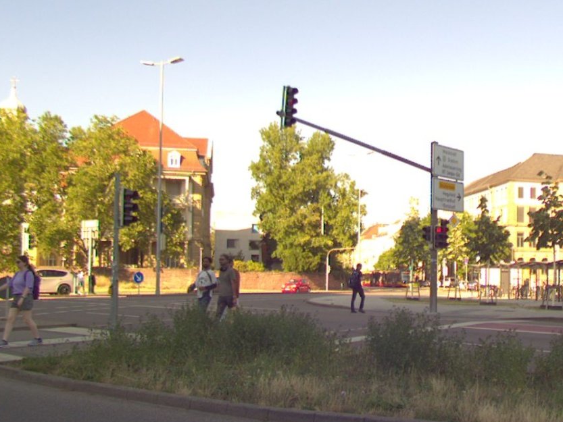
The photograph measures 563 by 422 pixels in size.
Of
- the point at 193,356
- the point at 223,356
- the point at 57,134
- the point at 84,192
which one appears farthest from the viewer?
the point at 57,134

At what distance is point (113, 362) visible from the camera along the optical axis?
8.97m

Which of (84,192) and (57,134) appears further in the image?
(57,134)

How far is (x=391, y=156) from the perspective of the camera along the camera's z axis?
22.6 meters

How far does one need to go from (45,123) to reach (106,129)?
7.20 meters

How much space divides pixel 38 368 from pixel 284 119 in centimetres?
1084

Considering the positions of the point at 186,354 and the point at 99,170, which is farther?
the point at 99,170

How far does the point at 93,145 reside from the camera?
77220 millimetres

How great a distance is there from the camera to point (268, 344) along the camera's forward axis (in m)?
10.4

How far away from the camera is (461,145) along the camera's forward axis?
25.1 metres

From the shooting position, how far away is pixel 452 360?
8.47 meters

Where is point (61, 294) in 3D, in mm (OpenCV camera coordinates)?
(-13041, 4956, 42649)

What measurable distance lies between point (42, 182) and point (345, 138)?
5985 cm

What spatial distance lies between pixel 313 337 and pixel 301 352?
23.2 inches

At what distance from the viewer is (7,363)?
34.4ft

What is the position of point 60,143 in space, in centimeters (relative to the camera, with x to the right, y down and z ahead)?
(-2472, -732, 8172)

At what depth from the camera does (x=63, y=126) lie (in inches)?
3220

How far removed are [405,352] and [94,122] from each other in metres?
73.3

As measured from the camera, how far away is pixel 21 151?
244 feet

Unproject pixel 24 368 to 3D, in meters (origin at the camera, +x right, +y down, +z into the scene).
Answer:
(-3.36, 2.06, 9.40)

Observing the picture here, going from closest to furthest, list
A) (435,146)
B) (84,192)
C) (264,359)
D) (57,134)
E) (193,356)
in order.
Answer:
(264,359) → (193,356) → (435,146) → (84,192) → (57,134)

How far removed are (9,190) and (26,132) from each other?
20.0ft

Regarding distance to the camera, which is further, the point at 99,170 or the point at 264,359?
the point at 99,170
